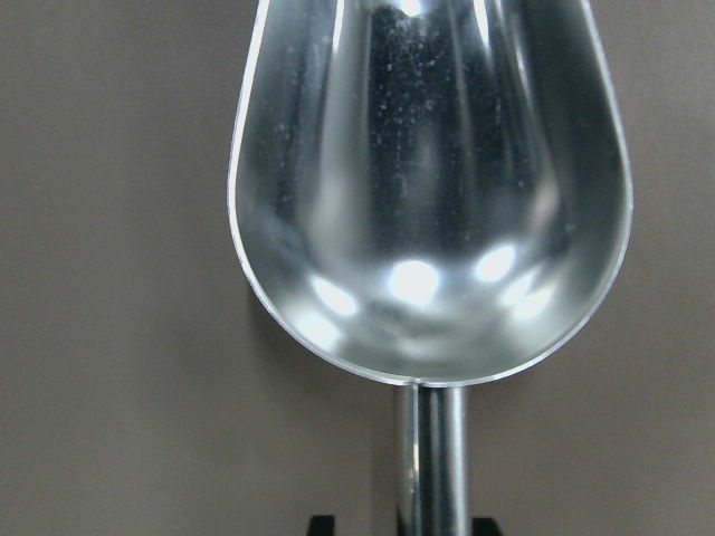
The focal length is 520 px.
Query: Depth to pixel [121, 30], please. Reply in plain English.
Result: Along the camera's viewing axis, pixel [121, 30] is 16.6 cm out.
Query: I need to know: is pixel [515, 88] over 10 cm from the camera?
Result: Yes.
Query: For this image, determine the depth of pixel [3, 115]. Reply in plain English.
Result: From the lens, pixel [3, 115] is about 16.8 cm away.
